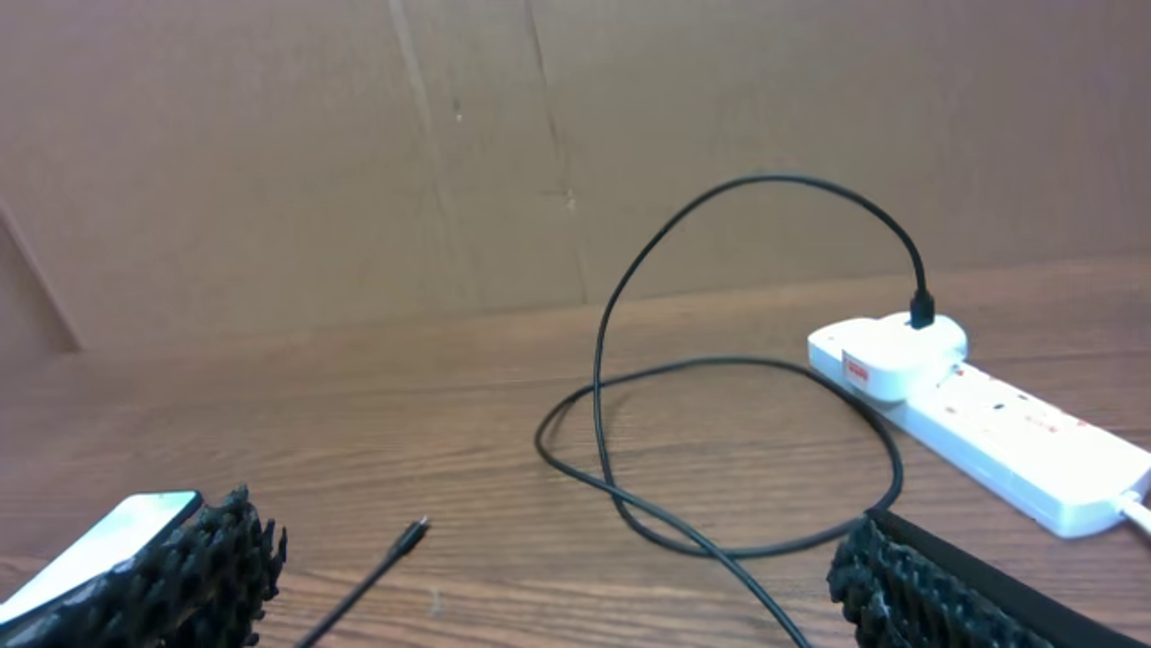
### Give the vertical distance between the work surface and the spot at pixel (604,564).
Relative to the work surface, the height of the spot at pixel (604,564) is 0 millimetres.

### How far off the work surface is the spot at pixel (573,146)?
The spot at pixel (573,146) is 170 millimetres above the work surface.

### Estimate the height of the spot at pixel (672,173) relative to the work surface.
Relative to the work surface, the height of the spot at pixel (672,173) is 128 millimetres.

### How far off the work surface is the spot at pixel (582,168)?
The spot at pixel (582,168) is 146 millimetres above the work surface.

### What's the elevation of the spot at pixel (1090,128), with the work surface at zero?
Measured up from the work surface, the spot at pixel (1090,128) is at 111 millimetres.

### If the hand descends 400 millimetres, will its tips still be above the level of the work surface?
No

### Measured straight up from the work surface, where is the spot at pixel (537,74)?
Measured up from the work surface, the spot at pixel (537,74) is at 244 millimetres.

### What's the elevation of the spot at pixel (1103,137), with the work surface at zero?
The spot at pixel (1103,137) is 102 millimetres above the work surface.

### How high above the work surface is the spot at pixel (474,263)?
Measured up from the work surface, the spot at pixel (474,263) is at 61 millimetres.

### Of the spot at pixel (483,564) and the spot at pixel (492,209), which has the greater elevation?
Of the spot at pixel (483,564) and the spot at pixel (492,209), the spot at pixel (492,209) is higher.

